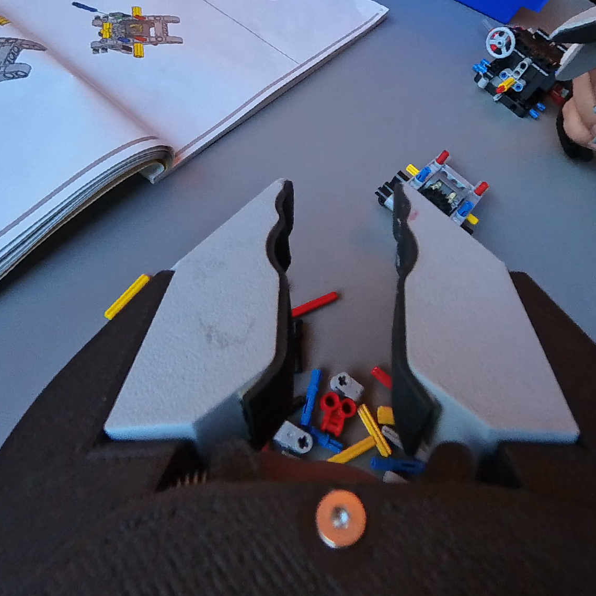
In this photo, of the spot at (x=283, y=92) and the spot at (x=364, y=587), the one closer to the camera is the spot at (x=364, y=587).
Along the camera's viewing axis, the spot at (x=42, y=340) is 0.19 meters out.
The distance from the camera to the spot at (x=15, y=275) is 0.19 meters.
